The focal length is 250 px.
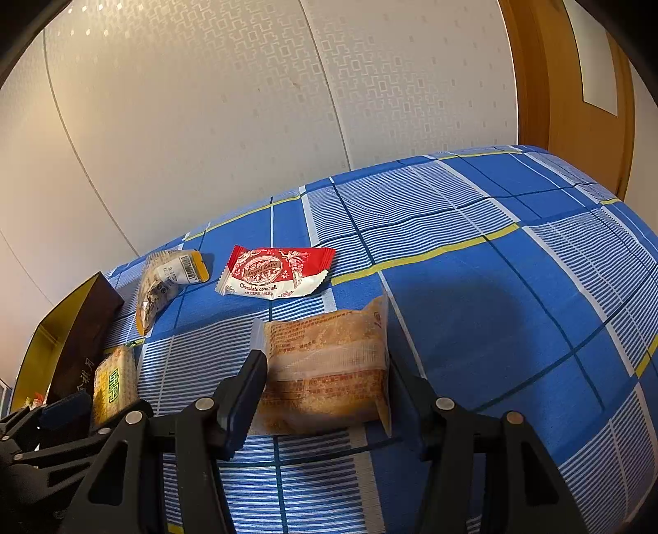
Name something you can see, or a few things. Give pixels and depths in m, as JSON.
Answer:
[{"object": "cake packet", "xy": [327, 370], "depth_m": 0.103}]

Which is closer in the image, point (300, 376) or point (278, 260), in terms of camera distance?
point (300, 376)

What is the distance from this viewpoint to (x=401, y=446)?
93mm

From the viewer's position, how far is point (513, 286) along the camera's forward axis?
130mm

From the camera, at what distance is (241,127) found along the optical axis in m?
0.28

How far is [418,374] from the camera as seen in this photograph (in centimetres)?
11.6

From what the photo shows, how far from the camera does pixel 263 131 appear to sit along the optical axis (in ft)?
0.94

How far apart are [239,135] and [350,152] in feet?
0.52

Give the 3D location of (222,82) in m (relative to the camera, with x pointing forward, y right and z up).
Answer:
(0.226, -0.129, 0.261)

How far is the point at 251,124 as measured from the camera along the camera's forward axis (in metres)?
0.28

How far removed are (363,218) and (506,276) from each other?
0.432 feet

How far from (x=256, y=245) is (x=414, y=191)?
0.550ft

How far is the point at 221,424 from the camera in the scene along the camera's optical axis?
68 millimetres

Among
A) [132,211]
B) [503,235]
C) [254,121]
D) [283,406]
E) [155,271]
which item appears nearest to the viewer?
[283,406]

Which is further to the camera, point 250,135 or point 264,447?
point 250,135

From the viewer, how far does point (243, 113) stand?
0.26 m

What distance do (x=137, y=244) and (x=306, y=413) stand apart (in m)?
0.43

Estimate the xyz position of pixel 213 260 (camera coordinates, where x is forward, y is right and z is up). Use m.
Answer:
(0.244, -0.114, 0.027)
